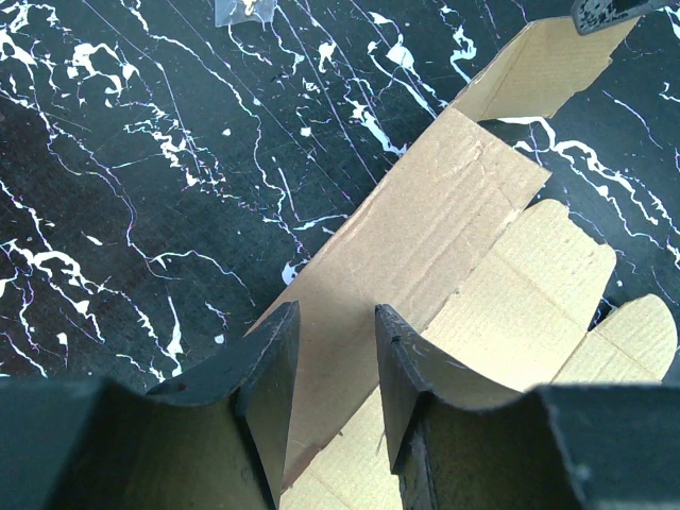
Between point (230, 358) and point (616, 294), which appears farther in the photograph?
point (616, 294)

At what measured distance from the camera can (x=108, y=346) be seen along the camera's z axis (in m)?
0.239

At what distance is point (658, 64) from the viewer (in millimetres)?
275

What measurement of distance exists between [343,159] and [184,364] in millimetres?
155

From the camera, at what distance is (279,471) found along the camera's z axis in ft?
0.370

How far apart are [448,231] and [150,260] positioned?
7.02 inches

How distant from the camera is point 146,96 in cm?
25.6

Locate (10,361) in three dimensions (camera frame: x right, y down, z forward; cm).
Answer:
(-19.0, 5.9, 23.5)

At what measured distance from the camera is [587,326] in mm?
252

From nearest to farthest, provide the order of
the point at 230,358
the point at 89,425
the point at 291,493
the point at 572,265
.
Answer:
the point at 89,425
the point at 230,358
the point at 291,493
the point at 572,265

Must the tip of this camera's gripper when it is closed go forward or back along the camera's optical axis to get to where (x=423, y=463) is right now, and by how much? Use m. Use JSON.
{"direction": "back", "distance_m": 0.077}

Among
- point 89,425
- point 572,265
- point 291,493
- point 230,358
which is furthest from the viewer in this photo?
point 572,265

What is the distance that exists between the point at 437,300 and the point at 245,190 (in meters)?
0.148

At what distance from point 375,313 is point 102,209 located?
190 mm

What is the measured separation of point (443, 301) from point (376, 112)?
15.5cm

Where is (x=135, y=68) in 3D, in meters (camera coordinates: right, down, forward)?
(-0.129, -0.120, 0.257)

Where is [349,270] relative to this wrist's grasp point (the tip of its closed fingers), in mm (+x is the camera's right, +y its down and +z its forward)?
(5, -15, 7)

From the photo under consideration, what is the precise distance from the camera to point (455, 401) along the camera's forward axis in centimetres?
6.4

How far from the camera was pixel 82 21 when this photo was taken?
25.9 centimetres

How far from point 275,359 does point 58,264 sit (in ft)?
0.681

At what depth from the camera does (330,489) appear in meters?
0.234

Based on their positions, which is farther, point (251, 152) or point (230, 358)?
point (251, 152)

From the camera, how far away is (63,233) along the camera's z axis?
0.244m

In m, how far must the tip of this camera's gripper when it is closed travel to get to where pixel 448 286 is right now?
0.043

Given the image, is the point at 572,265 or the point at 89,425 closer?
the point at 89,425

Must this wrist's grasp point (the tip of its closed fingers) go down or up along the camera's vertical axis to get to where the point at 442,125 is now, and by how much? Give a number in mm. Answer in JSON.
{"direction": "up", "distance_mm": 73}

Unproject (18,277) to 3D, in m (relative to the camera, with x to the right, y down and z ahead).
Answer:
(-0.190, 0.011, 0.240)
